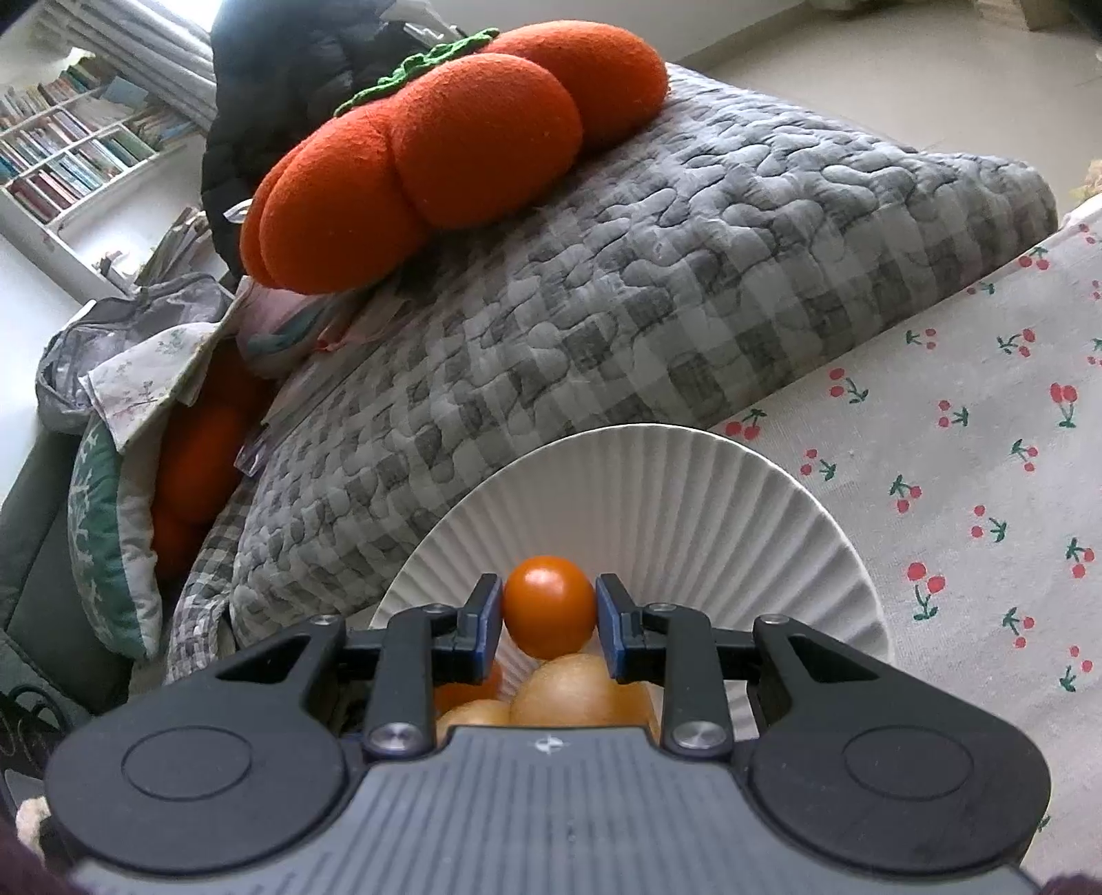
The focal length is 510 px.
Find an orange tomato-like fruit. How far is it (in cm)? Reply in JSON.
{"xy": [549, 601], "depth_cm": 13.0}
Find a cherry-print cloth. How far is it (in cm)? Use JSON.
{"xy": [950, 443], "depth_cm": 13.2}
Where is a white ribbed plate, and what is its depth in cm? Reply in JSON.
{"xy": [694, 520], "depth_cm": 15.0}
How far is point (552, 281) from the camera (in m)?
0.225
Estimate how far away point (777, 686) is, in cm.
6.9
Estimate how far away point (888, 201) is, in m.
0.148
